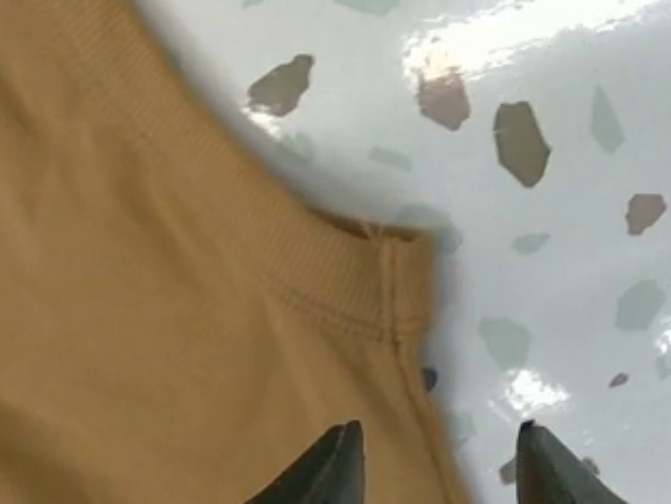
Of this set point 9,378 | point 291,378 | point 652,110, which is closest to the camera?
point 652,110

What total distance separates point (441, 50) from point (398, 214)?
41 mm

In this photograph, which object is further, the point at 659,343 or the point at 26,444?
the point at 26,444

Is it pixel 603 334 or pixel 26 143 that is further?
pixel 26 143

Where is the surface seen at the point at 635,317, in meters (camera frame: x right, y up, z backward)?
(0.075, -0.016, -0.205)

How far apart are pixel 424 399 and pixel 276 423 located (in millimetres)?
44

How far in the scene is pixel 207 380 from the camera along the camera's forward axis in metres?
0.238

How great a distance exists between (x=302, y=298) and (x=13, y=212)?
86 millimetres

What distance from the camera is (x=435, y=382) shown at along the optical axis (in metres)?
0.222

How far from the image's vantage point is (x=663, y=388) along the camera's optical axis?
207 mm

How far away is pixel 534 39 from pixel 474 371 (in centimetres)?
8.4

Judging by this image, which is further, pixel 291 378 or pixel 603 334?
pixel 291 378

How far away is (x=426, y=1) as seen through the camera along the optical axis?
0.205 metres

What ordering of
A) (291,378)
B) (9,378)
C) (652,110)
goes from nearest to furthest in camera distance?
1. (652,110)
2. (291,378)
3. (9,378)

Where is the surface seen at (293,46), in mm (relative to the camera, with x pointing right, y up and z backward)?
(-9, 50, -216)

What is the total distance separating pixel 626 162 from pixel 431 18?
5.8 cm

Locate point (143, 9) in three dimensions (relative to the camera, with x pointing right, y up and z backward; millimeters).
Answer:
(-47, 59, -224)

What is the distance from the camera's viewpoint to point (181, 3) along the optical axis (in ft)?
0.726

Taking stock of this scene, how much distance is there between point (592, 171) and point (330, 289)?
0.229 ft

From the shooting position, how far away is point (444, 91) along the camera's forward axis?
0.682ft

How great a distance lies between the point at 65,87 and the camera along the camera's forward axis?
0.751 ft

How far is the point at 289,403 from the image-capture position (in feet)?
0.762

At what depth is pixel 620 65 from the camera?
19.6 centimetres
